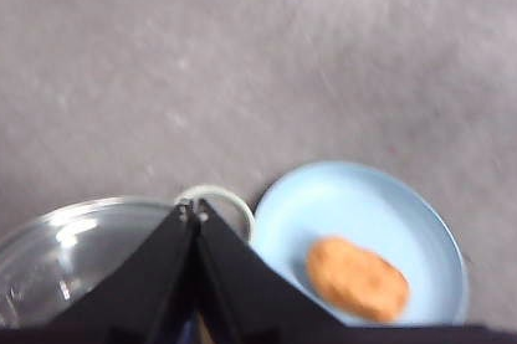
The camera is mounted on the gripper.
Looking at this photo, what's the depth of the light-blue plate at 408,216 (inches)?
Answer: around 22.9 inches
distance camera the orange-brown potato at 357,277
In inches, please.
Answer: around 19.3 inches
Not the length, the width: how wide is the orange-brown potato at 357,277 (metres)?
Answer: around 0.060 metres
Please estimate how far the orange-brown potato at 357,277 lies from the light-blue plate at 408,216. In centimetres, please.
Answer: around 12.5 centimetres
